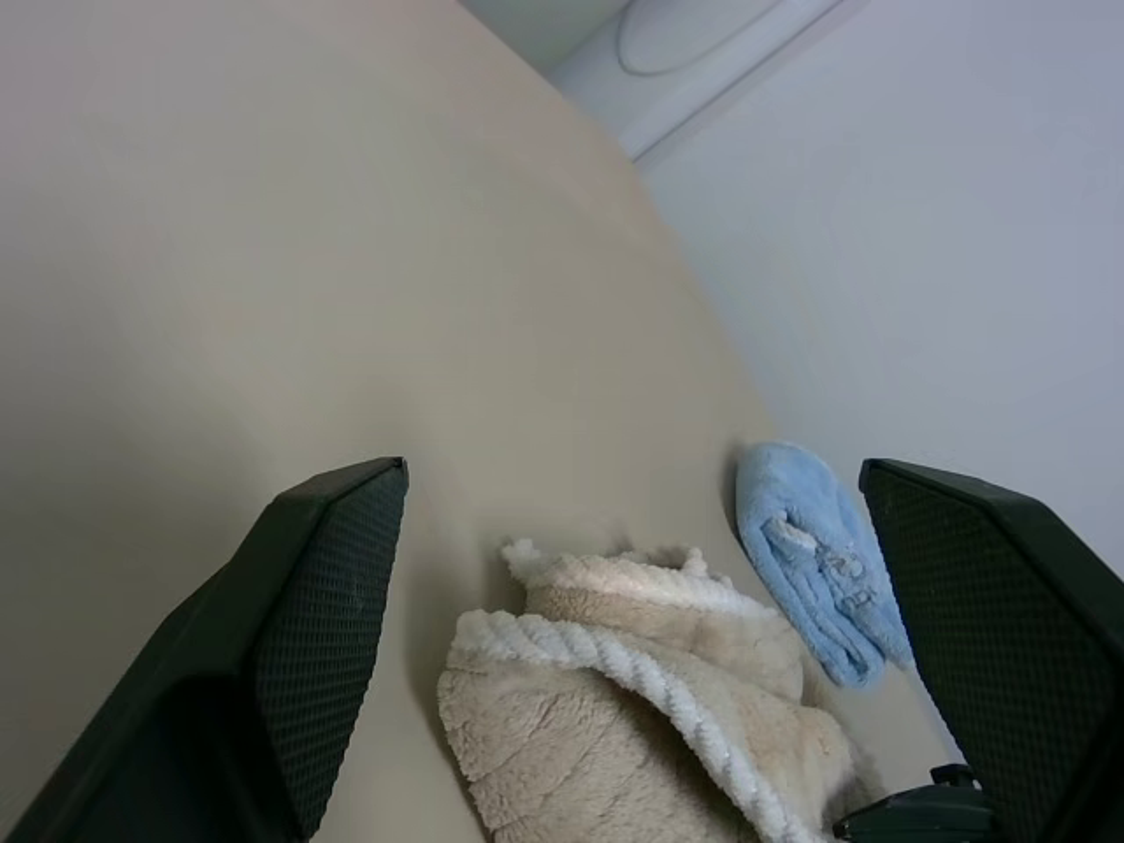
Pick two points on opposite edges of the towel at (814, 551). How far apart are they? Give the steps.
Real span ≈ 14.5 cm
Endpoints: (747, 452), (887, 658)
Apparent span = √((887 − 747)² + (658 − 452)²) = 249 px
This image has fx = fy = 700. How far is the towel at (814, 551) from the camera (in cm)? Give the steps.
Depth = focal length × real span ÷ apparent span = 700 × 14.5 ÷ 249 = 40.8 cm
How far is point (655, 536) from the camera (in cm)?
32.6
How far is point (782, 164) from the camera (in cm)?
84.1
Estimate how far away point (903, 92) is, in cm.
79.9
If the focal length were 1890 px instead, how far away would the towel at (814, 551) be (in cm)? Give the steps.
Depth = focal length × real span ÷ apparent span = 1890 × 14.5 ÷ 249 = 110.1 cm
